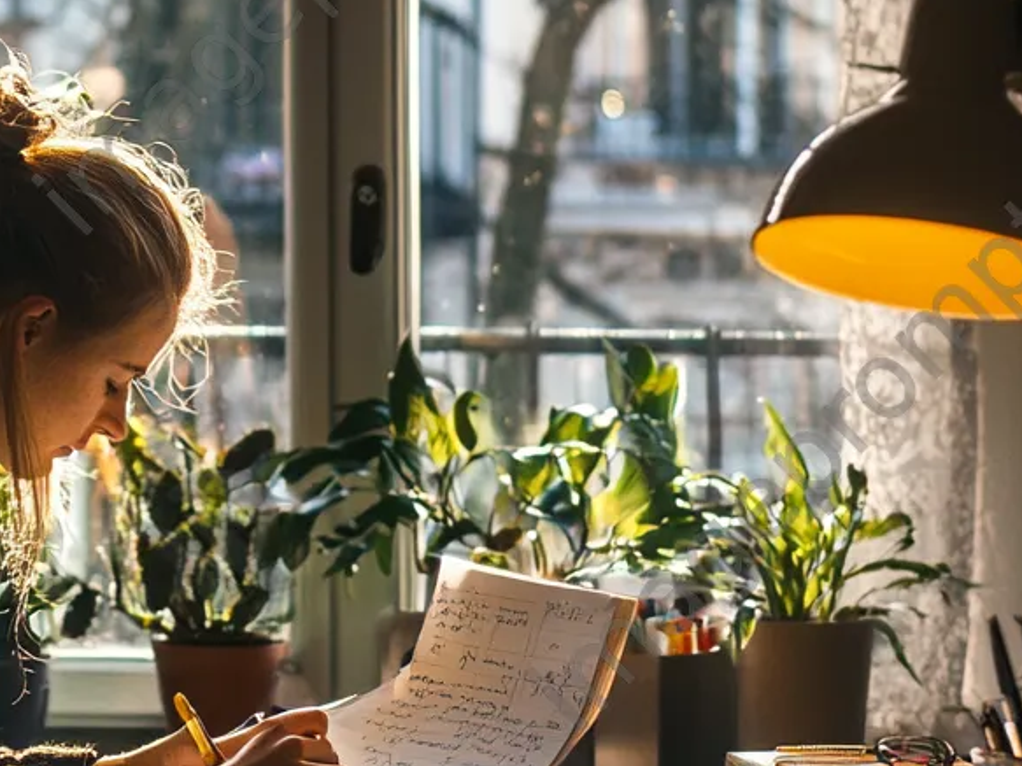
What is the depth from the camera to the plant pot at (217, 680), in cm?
228.1
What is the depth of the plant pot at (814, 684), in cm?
208.6
